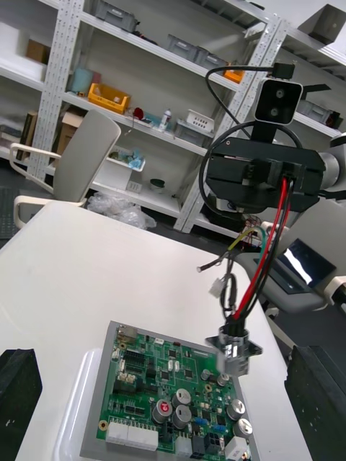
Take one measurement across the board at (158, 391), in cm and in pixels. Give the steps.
True span ≈ 15.2 cm
Edge pixels: (106, 381), (227, 405)
Apparent span = √((227 − 106)² + (405 − 381)²) = 123 px
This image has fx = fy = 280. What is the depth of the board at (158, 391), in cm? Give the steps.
Distance from the camera = focal length × true span ÷ apparent span = 280 × 15.2 ÷ 123 = 34.6 cm
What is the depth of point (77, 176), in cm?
118.1
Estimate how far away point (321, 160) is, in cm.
29.0
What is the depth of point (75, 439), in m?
0.29
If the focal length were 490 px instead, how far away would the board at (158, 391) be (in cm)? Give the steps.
Distance from the camera = focal length × true span ÷ apparent span = 490 × 15.2 ÷ 123 = 60.6 cm
